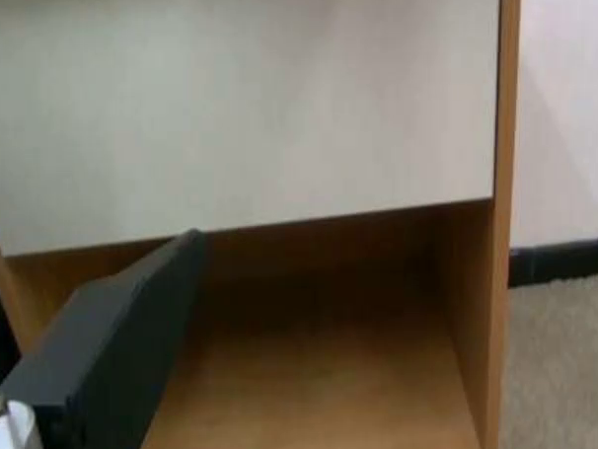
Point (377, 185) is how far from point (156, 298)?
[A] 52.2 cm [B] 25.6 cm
B
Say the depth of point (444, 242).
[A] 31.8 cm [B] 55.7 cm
B
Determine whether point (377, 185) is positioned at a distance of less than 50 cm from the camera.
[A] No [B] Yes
B
